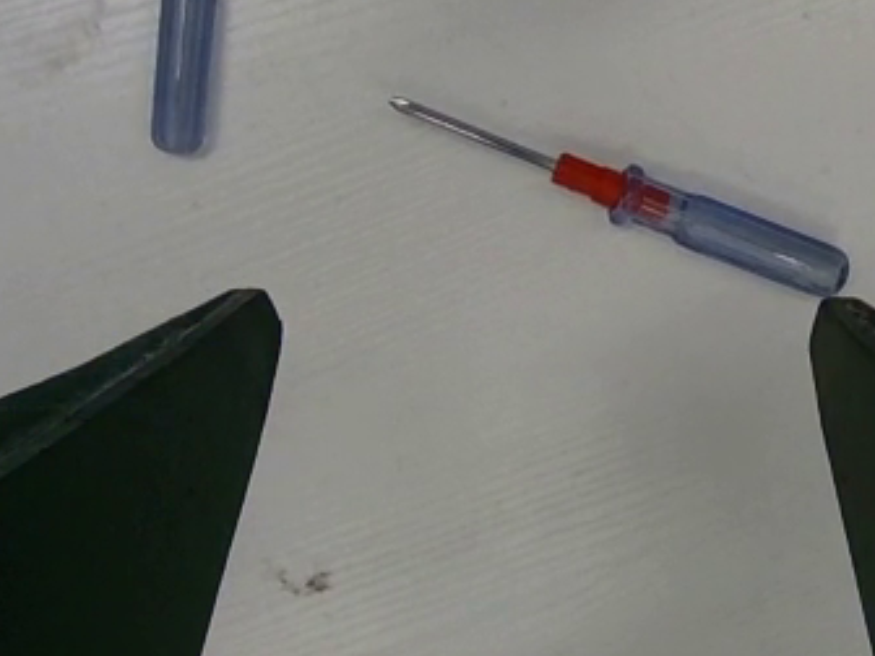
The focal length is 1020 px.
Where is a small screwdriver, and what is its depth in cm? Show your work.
Position in the image: (704, 225)
Edge pixels: (392, 99), (843, 283)
Apparent size = √((843 - 392)² + (283 - 99)²) = 487 px
True size ≈ 15.6 cm
Depth = focal length · true size / apparent size = 1020 · 15.6 / 487 = 32.7 cm
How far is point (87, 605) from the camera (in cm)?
9.5
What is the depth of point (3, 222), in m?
0.31
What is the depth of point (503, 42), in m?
0.33
